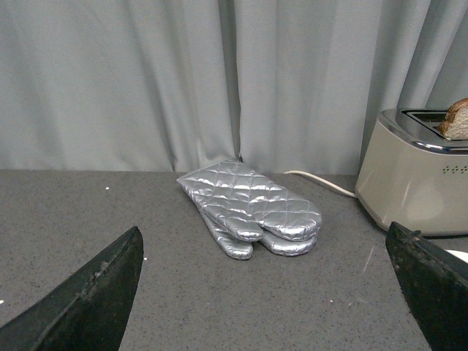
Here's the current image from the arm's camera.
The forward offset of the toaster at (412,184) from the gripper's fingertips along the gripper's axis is 30.0 cm.
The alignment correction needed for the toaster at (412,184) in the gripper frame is 26.2 cm right and 16.1 cm down.
